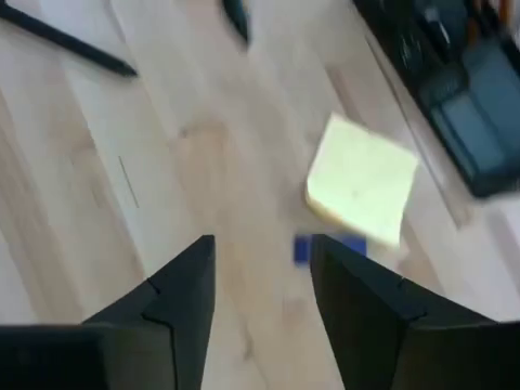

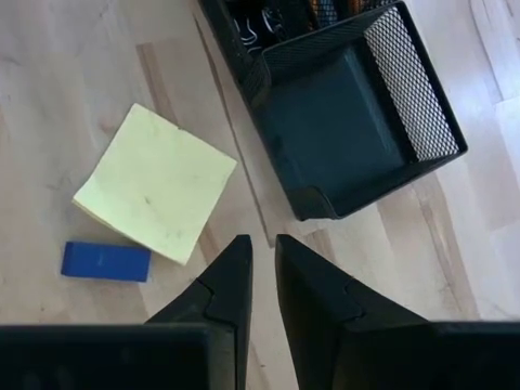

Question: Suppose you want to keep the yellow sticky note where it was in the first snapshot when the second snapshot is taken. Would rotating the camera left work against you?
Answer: No

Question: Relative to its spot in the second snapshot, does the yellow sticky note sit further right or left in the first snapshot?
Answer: Right

